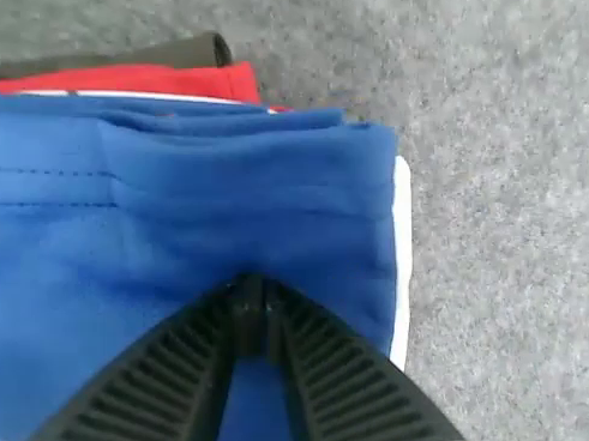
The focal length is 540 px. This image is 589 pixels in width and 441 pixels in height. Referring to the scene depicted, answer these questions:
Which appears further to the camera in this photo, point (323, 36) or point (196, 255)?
point (323, 36)

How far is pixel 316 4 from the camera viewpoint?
18.3 centimetres

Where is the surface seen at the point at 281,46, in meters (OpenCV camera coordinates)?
(-0.004, -0.059, 0.182)

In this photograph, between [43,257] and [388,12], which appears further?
[388,12]

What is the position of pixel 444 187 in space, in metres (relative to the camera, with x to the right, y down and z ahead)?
(0.054, -0.012, 0.194)

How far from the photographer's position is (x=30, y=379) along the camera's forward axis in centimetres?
13.1

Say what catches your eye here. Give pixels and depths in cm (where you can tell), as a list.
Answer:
- red folded shirt [122, 83]
- royal blue folded cloth shirt [146, 240]: 13.1 cm
- dark olive folded shirt [184, 49]: 15.6 cm

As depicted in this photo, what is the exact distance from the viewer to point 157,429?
0.283 feet

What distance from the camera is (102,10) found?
0.17 m

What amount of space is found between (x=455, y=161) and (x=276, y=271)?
3.61 inches

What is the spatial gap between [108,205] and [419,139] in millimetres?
112

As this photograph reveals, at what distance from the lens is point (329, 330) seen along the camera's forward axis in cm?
11.3

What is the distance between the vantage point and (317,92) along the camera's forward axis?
0.18 metres

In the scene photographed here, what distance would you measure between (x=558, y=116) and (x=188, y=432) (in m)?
0.18

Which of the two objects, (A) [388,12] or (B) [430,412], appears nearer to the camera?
(B) [430,412]

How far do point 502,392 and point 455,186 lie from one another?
7.8cm

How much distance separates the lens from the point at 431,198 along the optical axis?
0.19 m

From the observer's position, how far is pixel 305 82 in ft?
0.60
